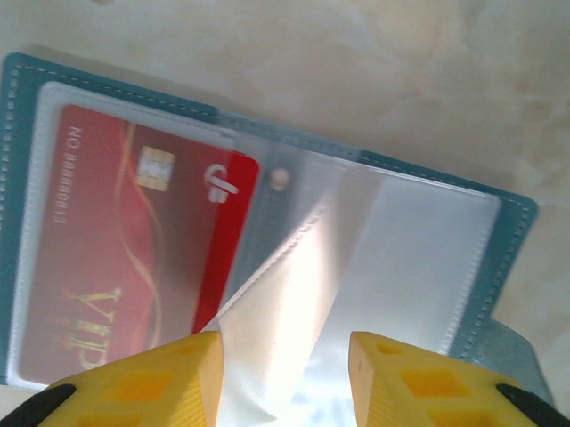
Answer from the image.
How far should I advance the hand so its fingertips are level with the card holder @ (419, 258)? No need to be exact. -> It's 2 cm.
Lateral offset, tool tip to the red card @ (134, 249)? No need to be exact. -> I'd say 4 cm left.
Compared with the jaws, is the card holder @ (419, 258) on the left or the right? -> Right, that's it.
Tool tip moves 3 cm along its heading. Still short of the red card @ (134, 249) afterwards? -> no
